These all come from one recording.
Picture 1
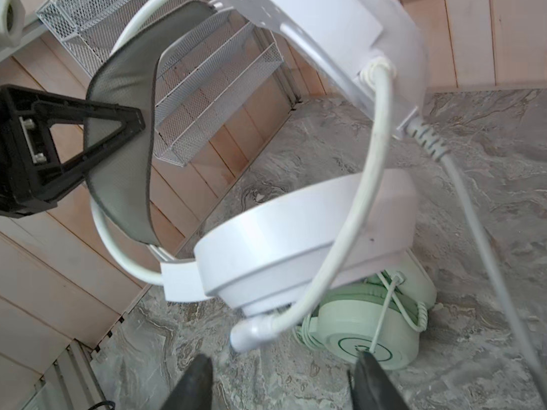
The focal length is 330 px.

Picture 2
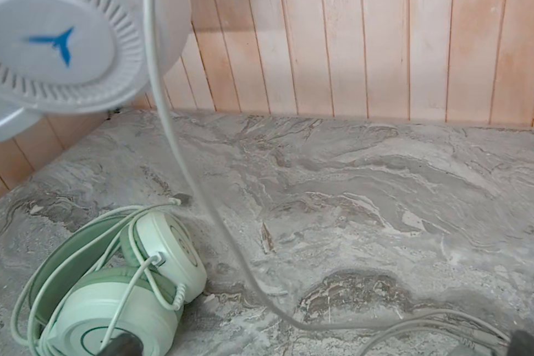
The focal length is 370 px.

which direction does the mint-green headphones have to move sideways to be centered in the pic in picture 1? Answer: Left
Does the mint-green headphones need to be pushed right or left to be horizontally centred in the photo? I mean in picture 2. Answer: Right
